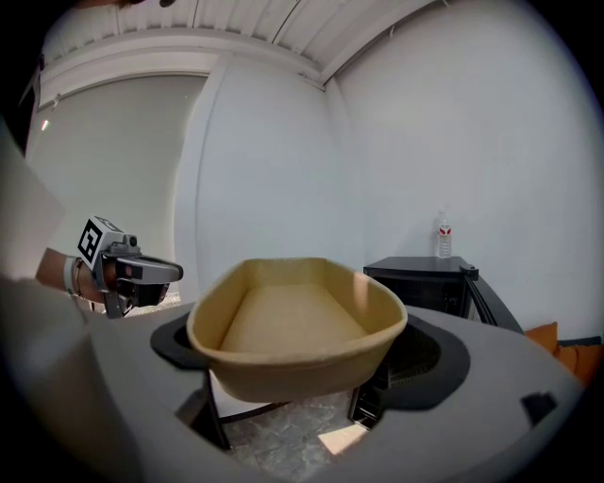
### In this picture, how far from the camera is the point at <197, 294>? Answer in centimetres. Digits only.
51.2

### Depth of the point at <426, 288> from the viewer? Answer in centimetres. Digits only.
45.6

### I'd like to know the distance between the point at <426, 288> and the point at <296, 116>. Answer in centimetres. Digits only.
127.9

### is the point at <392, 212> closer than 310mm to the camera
no

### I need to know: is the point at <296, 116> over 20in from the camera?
yes

